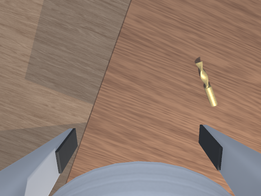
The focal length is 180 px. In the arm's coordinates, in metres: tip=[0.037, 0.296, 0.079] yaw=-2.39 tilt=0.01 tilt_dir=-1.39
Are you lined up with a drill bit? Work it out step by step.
Drill bit: pixel (207, 87)
Where the gripper would land: (135, 91)
Gap right in the image: about 0.122 m
Gap up in the image: about 0.006 m
Image right, in the arm's axes = (cos(yaw), sin(yaw)) = (cos(-2.39), sin(-2.39)) = (-0.731, -0.683)
Image up, in the arm's axes = (-sin(yaw), cos(yaw)) = (0.683, -0.731)
Move = gap right * image right + gap up * image up = 0.122 * (-0.731, -0.683) + 0.006 * (0.683, -0.731) = (-0.085, -0.088) m
Goal = tip + move = (0.037, 0.296) + (-0.085, -0.088) = (-0.048, 0.208) m
Length of the move = sqrt((-0.085)^2 + (-0.088)^2) = 0.122 m
Lined up (within 0.02 m)? 0.122 >= 0.02, so no
